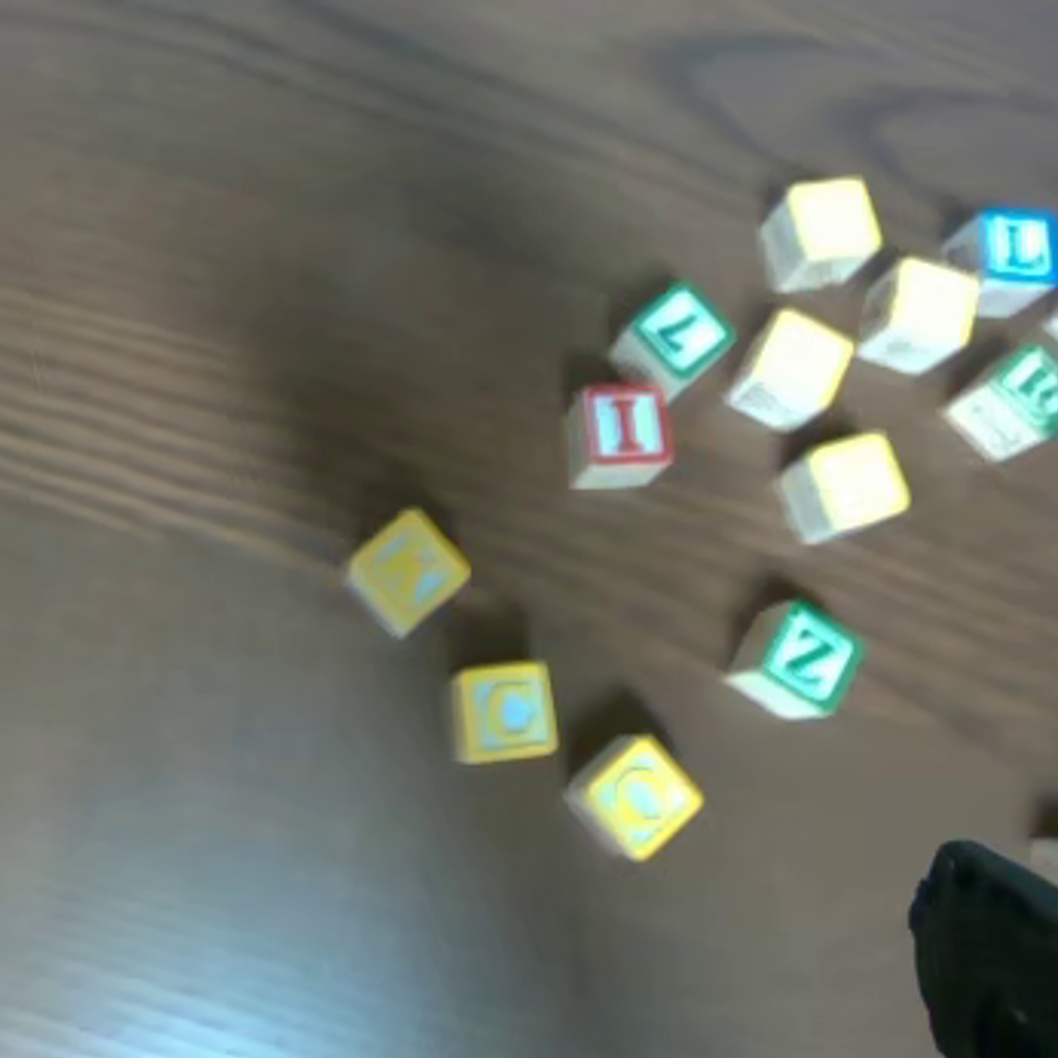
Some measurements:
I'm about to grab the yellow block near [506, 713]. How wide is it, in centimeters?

I'd estimate 3.2 cm.

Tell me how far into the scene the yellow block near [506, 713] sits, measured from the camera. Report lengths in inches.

Its depth is about 12.9 in.

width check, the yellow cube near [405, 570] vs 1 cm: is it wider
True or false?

True.

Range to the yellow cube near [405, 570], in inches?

About 13.2 in from the camera.

